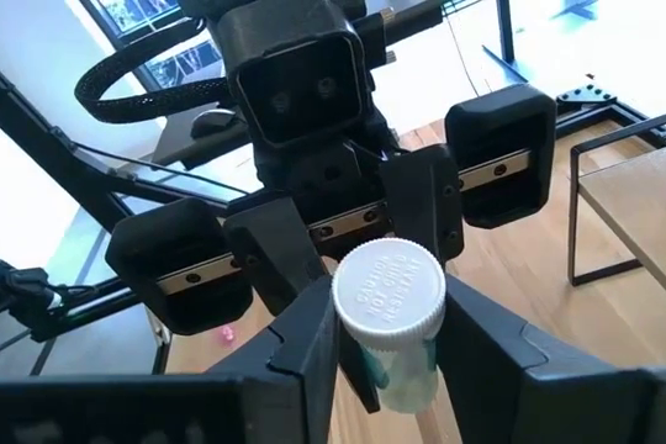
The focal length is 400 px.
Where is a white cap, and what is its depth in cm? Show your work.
Location: (387, 283)
Edge pixels: (332, 294), (444, 294)
Apparent size = 444 - 332 = 112 px
True size ≈ 2.5 cm
Distance from the camera = focal length · true size / apparent size = 400 · 2.5 / 112 = 8.9 cm
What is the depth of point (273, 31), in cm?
13.4
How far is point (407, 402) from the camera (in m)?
0.118
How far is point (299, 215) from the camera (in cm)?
16.4
